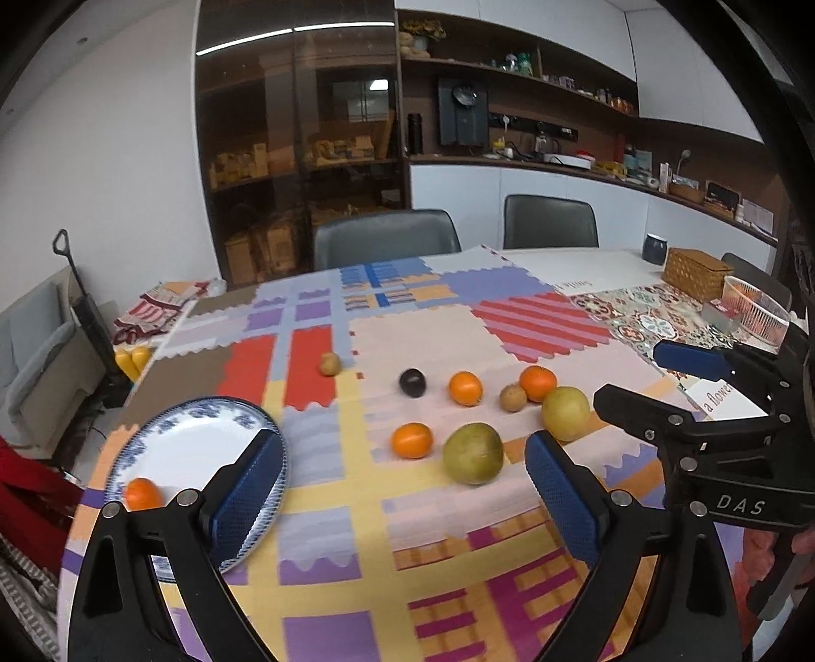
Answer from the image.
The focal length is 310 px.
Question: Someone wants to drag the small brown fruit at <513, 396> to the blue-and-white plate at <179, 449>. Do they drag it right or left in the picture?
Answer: left

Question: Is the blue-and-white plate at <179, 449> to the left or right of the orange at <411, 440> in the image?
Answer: left

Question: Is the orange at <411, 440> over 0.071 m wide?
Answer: No.

